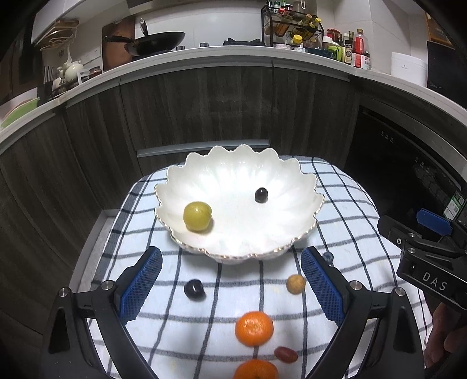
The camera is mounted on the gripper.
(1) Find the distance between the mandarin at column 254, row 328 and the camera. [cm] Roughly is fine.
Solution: Around 15 centimeters
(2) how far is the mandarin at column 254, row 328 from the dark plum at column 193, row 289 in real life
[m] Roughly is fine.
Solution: Around 0.09 meters
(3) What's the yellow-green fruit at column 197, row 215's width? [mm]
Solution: Around 46 millimeters
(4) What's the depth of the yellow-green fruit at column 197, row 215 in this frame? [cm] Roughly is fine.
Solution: Around 27 centimeters
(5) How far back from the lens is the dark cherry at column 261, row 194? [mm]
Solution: Around 336 millimeters
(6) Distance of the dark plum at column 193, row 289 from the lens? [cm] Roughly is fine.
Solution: Around 20 centimeters
